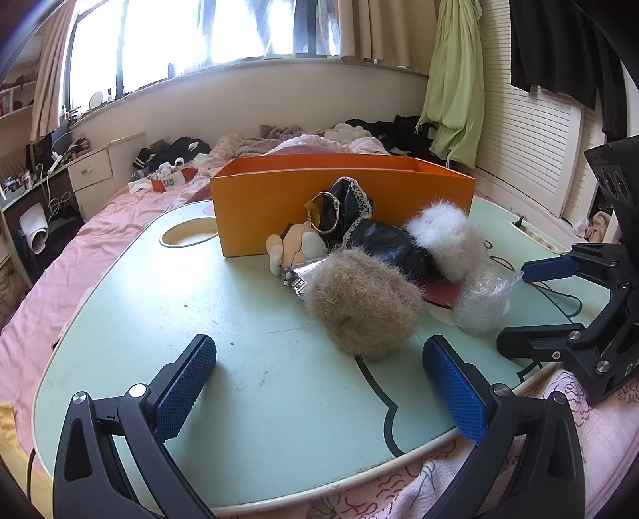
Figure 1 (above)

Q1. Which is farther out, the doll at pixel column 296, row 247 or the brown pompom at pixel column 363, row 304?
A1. doll

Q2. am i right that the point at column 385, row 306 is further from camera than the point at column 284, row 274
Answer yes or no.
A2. No.

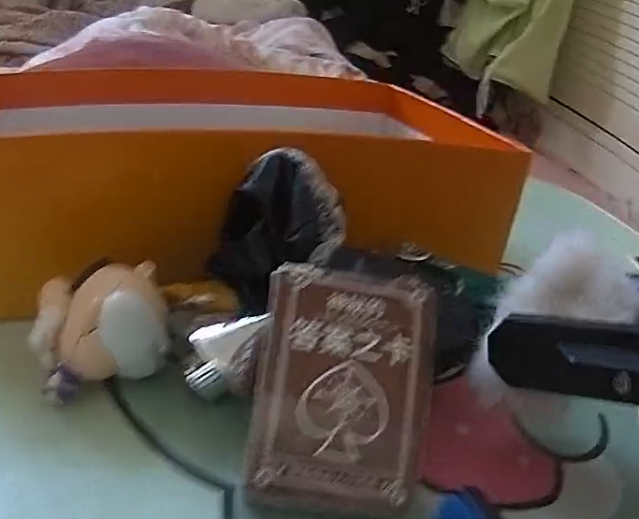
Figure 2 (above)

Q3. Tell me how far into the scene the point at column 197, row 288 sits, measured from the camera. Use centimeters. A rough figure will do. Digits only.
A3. 17

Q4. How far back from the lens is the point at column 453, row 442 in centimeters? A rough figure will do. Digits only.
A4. 17

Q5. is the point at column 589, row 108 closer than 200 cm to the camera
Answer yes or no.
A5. Yes.

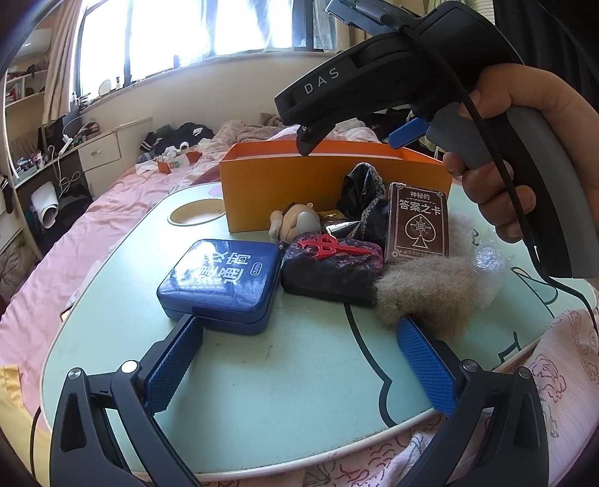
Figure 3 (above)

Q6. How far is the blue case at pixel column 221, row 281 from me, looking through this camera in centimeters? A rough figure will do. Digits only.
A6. 11

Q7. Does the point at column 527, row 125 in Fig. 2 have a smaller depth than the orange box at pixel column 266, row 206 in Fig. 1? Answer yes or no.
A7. No.

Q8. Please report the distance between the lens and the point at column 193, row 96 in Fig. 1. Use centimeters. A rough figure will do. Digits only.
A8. 105

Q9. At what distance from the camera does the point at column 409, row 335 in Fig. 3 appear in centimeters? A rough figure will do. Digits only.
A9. 9

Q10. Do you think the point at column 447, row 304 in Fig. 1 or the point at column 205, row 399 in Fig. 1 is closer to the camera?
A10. point at column 205, row 399 in Fig. 1

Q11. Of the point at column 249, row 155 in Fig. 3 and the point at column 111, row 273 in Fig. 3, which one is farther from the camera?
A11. point at column 249, row 155 in Fig. 3

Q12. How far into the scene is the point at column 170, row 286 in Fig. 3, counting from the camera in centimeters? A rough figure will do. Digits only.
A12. 11

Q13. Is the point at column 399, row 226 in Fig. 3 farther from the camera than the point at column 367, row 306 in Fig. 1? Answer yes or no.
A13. Yes.

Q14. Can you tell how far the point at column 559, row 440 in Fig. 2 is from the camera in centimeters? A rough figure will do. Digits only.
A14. 18

